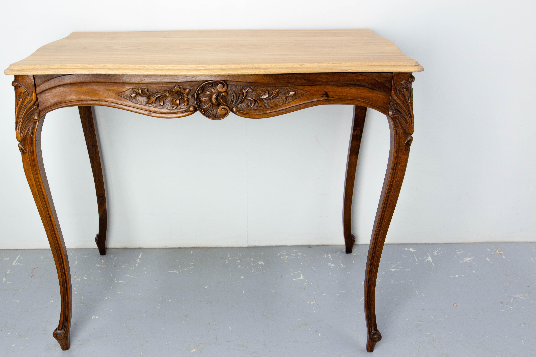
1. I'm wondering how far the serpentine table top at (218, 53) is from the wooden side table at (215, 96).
It's about 0.13 metres.
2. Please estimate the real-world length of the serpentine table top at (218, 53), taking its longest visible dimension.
Maybe 0.96 metres.
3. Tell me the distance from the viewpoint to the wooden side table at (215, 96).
That's 1.23 metres.
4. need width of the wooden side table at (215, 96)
0.91 metres
